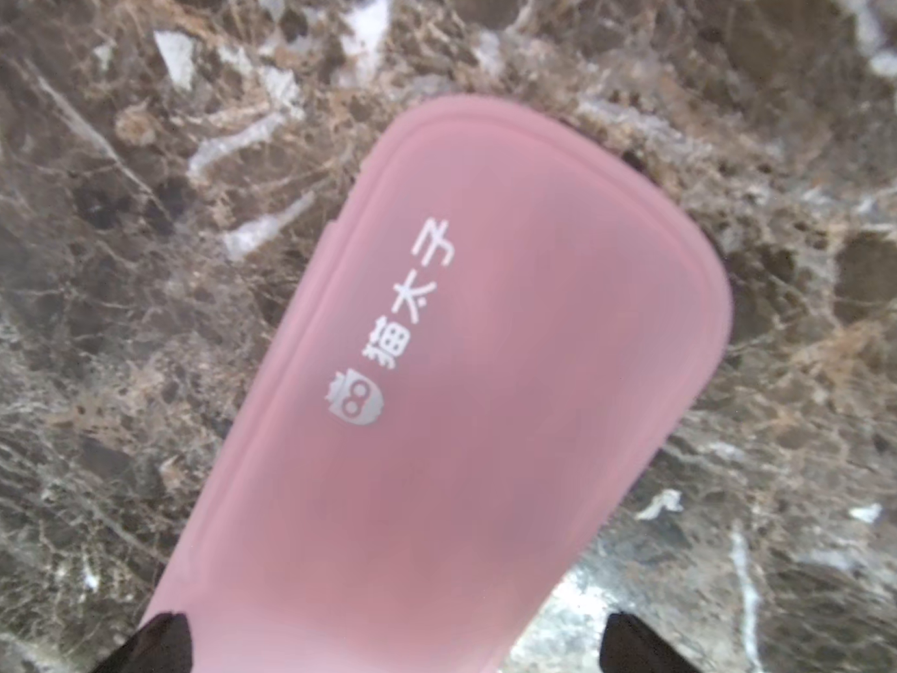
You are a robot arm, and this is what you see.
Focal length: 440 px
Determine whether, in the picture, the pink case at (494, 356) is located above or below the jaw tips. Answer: above
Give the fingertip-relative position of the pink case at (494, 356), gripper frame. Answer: 18mm right, 57mm up, 12mm forward
